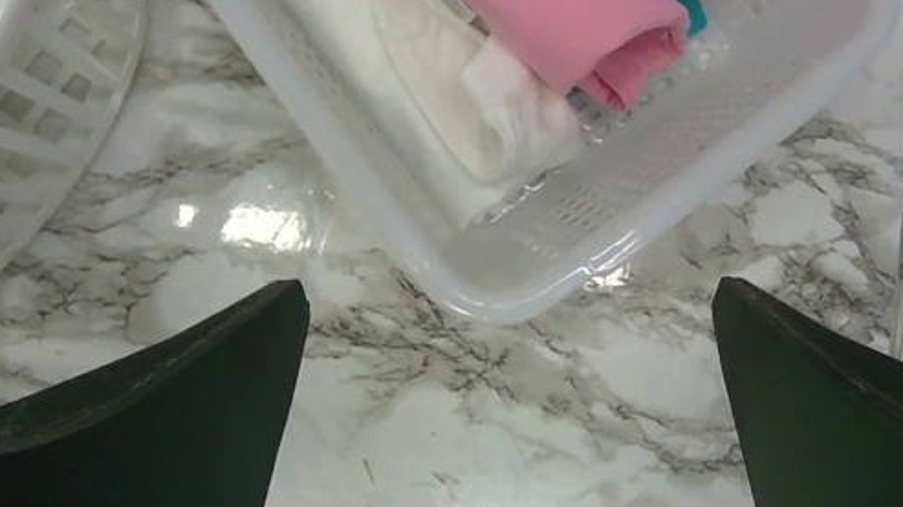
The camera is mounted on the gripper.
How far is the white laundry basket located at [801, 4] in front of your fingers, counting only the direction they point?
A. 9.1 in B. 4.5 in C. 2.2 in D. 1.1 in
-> A.
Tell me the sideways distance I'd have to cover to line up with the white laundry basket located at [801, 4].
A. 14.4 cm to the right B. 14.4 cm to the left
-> A.
